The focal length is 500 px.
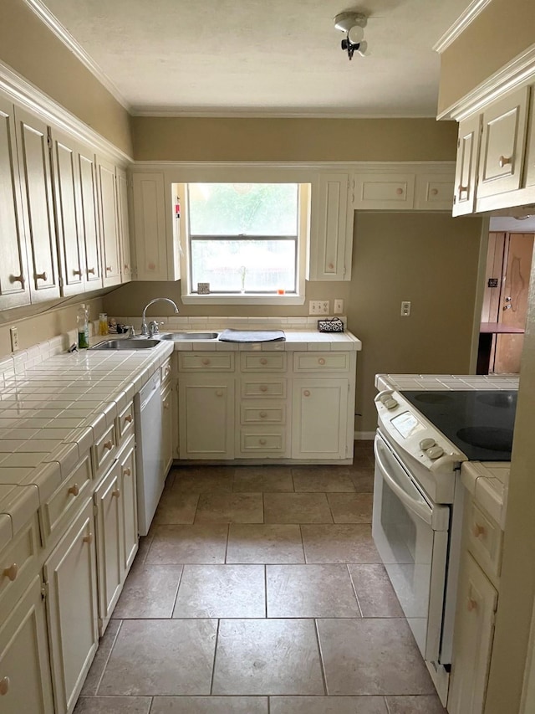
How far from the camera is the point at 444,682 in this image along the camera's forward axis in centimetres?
171

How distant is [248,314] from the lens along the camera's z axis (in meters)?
4.07

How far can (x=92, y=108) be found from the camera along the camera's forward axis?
9.01ft

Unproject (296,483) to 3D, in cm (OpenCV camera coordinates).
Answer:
(20, 88, 348)

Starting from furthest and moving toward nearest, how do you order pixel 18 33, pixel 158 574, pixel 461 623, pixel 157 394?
1. pixel 157 394
2. pixel 158 574
3. pixel 18 33
4. pixel 461 623

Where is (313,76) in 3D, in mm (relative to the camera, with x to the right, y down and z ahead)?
(265, -1632, 2916)

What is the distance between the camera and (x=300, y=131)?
12.1 ft

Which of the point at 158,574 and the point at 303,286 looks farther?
the point at 303,286

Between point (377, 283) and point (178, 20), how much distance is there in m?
2.38

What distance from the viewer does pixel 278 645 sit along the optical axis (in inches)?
79.8

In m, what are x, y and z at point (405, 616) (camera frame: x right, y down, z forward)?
(0.58, 1.10, 2.12)

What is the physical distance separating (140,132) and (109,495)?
109 inches

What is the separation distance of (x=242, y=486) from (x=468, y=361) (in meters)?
2.12

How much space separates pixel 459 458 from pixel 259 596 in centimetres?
128

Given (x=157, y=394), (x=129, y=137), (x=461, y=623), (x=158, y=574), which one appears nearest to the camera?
(x=461, y=623)

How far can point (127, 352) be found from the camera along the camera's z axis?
3008 mm

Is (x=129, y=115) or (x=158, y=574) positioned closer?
(x=158, y=574)

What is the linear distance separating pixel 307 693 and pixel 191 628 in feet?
1.86

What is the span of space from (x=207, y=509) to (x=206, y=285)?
1819mm

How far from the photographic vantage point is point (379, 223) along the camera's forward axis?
3914 millimetres

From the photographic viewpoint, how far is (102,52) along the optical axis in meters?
2.55

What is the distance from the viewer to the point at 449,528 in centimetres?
159

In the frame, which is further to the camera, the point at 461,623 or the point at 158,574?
the point at 158,574
